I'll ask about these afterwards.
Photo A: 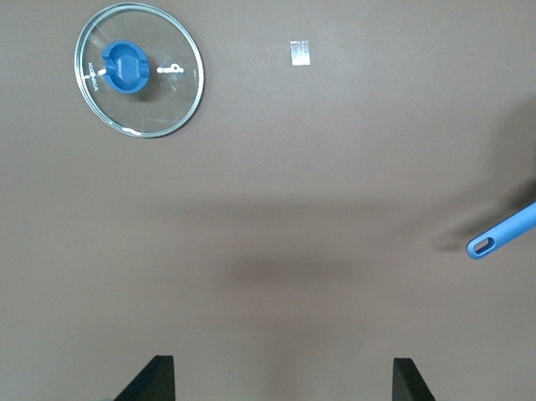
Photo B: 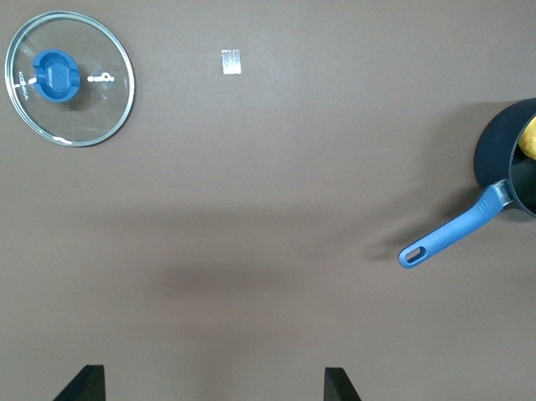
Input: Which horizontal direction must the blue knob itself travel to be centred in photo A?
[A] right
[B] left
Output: A
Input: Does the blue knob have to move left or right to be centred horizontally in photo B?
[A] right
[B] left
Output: A
